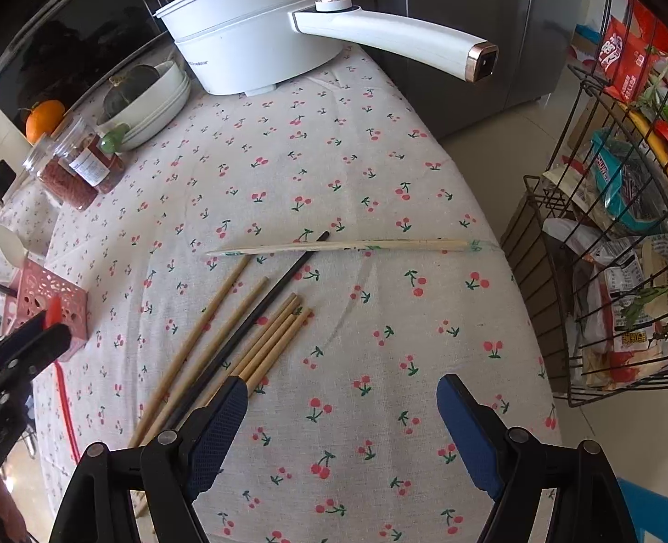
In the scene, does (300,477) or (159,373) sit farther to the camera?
(159,373)

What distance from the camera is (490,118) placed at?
0.643 metres

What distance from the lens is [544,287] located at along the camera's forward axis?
0.285m

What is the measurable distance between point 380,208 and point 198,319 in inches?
6.33

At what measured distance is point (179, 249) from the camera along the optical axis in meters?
0.230

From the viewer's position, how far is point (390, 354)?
0.162 metres

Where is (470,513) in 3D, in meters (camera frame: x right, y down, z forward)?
(0.081, 0.140, 0.105)

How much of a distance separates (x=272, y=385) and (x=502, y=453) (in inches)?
5.60

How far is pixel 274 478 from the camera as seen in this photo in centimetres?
13.9

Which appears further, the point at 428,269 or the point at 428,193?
the point at 428,193

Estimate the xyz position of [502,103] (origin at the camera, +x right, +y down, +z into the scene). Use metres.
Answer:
(0.466, -0.496, 0.594)

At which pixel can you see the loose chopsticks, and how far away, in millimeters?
[249, 343], 180 millimeters

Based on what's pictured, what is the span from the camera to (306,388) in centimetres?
16.3

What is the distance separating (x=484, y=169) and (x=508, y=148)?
0.136 m

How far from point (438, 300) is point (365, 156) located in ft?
0.462

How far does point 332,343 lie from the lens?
0.172 metres

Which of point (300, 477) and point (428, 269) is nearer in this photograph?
point (300, 477)

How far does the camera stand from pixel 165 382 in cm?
17.6
